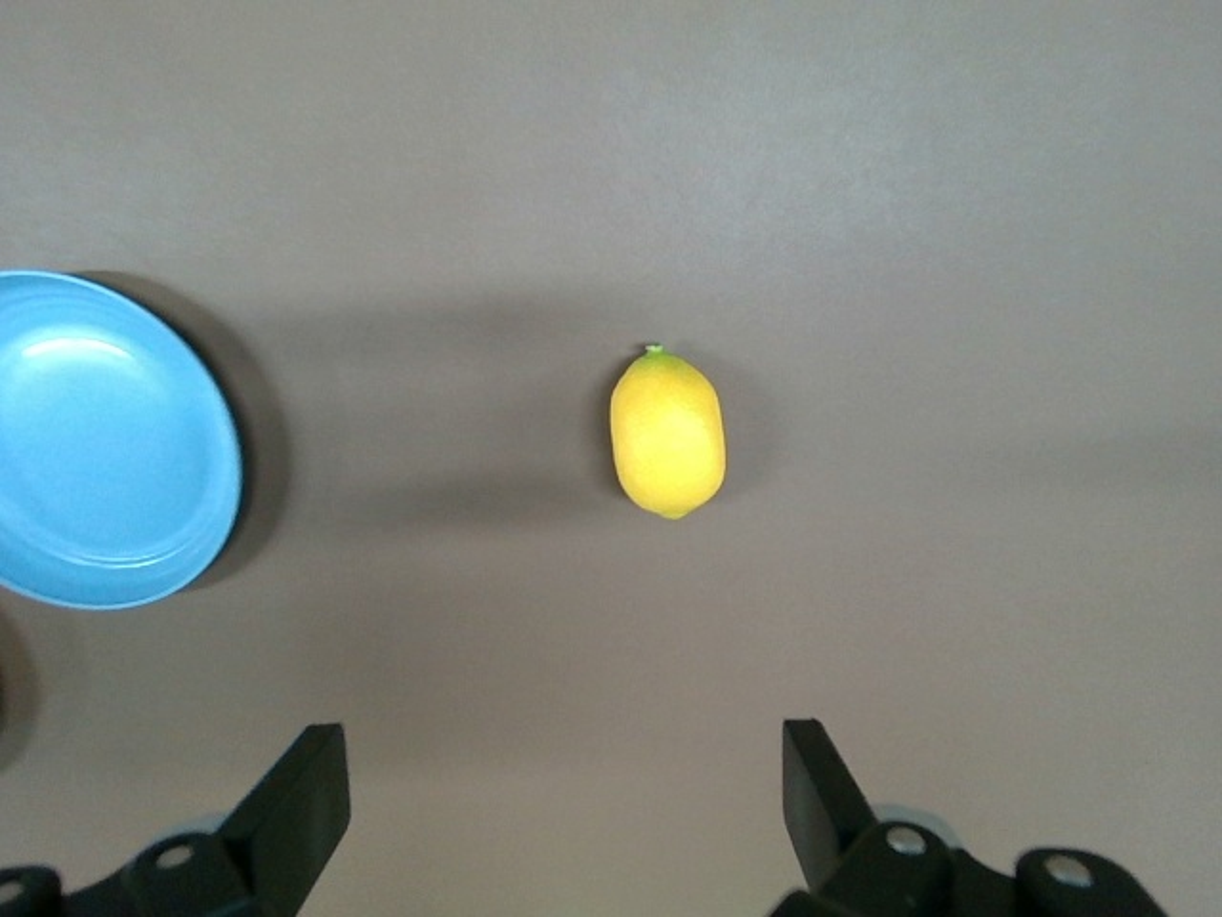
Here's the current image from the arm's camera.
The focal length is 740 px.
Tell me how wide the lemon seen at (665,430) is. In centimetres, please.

~6.0 cm.

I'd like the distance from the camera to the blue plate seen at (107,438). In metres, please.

~0.423 m.

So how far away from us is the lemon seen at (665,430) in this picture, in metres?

~0.365 m.

